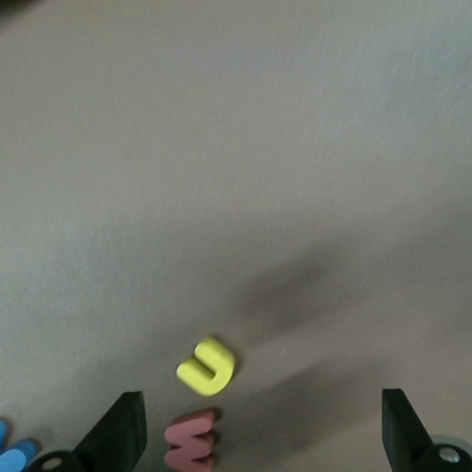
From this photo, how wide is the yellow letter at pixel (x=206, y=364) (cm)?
3 cm.
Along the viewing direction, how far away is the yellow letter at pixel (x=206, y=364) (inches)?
8 in.
